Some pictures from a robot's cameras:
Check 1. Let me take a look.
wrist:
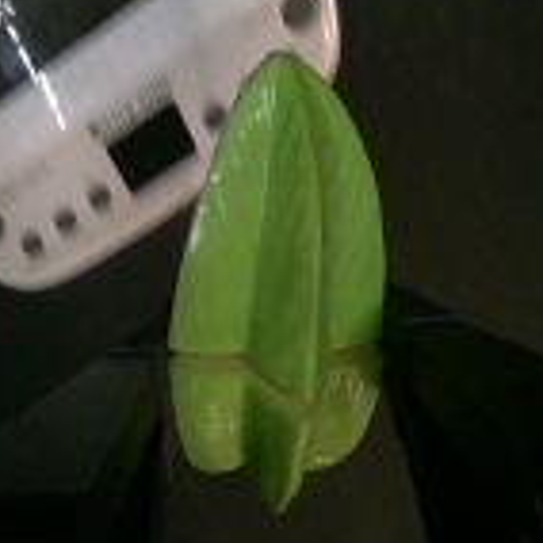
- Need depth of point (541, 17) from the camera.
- 22.7 cm
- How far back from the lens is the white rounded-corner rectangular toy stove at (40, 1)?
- 19.6 cm
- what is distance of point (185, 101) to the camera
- 20.4 cm
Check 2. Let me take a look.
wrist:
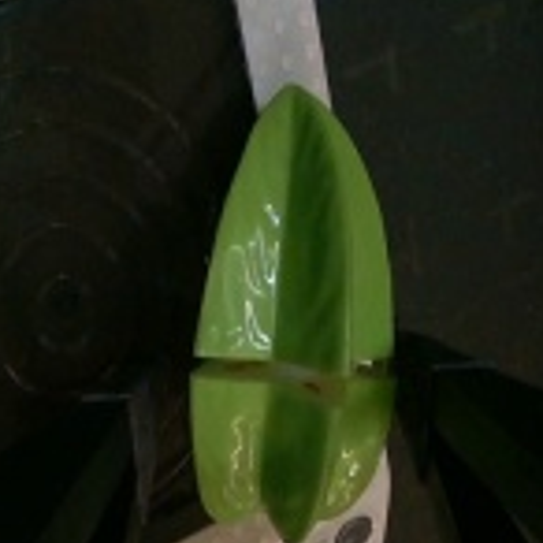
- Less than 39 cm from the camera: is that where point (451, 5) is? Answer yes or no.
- yes
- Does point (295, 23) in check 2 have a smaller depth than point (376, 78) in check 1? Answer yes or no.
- yes
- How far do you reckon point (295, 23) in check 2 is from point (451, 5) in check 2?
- 8.2 cm
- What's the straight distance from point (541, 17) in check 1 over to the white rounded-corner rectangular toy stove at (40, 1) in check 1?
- 18.4 cm
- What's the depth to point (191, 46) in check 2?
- 15.1 cm
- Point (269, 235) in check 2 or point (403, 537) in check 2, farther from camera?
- point (403, 537) in check 2
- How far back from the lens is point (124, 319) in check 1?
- 24.7 cm
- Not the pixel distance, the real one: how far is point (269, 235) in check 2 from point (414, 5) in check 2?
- 10.5 cm
